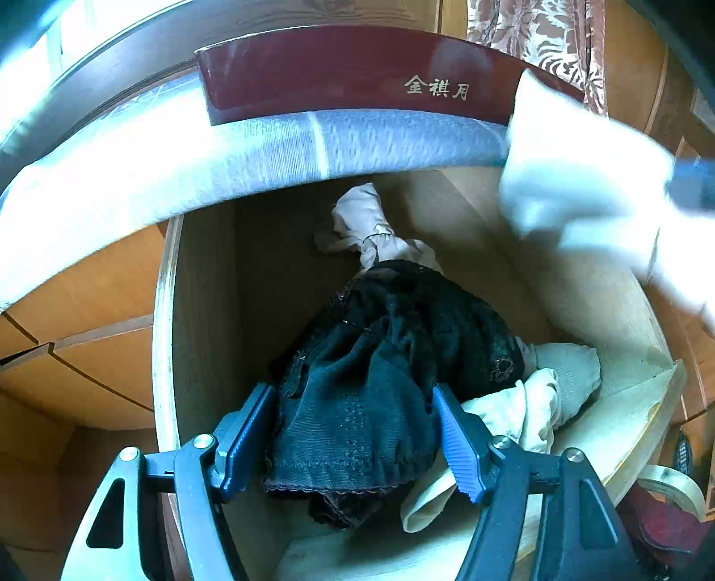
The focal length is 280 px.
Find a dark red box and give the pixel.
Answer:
(358,67)

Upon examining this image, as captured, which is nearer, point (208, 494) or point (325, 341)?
point (208, 494)

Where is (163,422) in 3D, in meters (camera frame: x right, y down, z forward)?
(-0.076, 0.044, 0.086)

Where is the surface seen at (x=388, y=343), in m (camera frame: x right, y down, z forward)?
(0.014, 0.012, 0.111)

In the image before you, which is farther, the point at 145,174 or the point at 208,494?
the point at 145,174

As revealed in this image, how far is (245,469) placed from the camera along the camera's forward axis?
0.239 feet

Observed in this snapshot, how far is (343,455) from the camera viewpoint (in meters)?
0.084

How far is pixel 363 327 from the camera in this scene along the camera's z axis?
0.117 metres

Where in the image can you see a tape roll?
(670,487)

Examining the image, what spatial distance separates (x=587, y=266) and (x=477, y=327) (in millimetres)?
145

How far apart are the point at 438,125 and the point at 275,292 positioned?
18.1 centimetres

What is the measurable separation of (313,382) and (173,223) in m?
0.121

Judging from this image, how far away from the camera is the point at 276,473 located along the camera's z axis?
0.085 meters

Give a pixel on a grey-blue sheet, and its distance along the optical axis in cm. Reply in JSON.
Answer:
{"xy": [224, 157], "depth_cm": 11.4}

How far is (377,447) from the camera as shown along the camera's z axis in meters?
0.085

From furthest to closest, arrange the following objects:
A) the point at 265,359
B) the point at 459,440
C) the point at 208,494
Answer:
the point at 265,359 > the point at 459,440 > the point at 208,494

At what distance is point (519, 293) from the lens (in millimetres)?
244

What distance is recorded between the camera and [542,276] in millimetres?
222

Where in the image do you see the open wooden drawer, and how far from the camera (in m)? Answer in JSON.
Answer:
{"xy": [163, 335], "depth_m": 0.101}

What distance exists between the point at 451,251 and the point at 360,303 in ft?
0.595

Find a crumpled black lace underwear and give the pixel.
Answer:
(384,367)

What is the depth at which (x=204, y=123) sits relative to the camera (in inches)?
4.95
